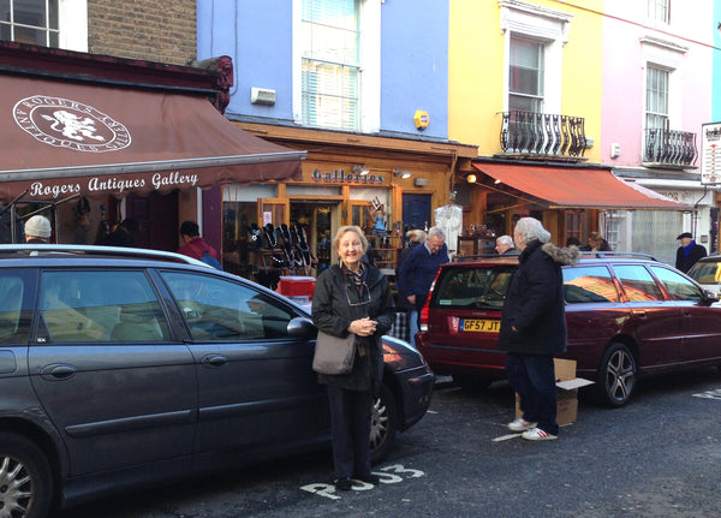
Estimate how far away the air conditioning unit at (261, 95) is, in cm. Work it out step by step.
Opposite edges: (250, 95), (276, 98)
Actual span ≈ 39.1 cm
Span in the image = √((276 - 250)² + (98 - 95)²) = 26 px
Focal length ≈ 800 px
Depth = focal length · actual span / span in the image = 800 · 39.1 / 26 = 1203.1 cm
